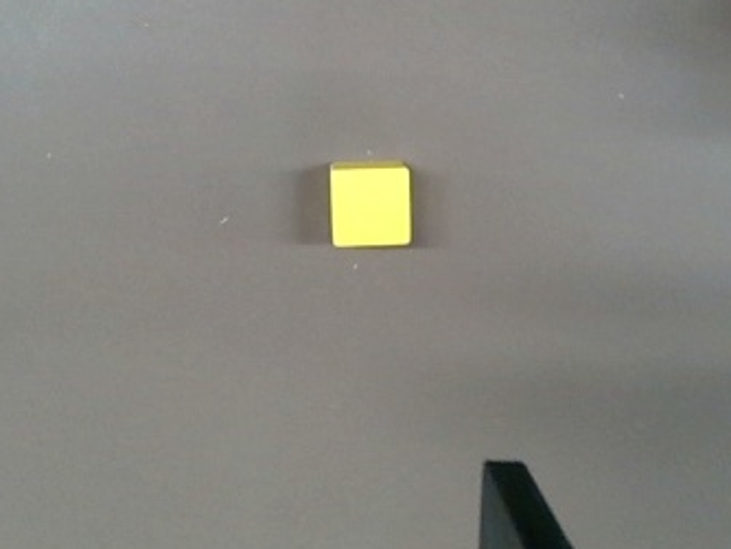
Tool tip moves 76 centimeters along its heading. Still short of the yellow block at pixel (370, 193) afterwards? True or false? false
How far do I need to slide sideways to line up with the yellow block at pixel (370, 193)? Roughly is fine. Taken left-right from the claw, the yellow block at pixel (370, 193) is located 6 centimeters right.
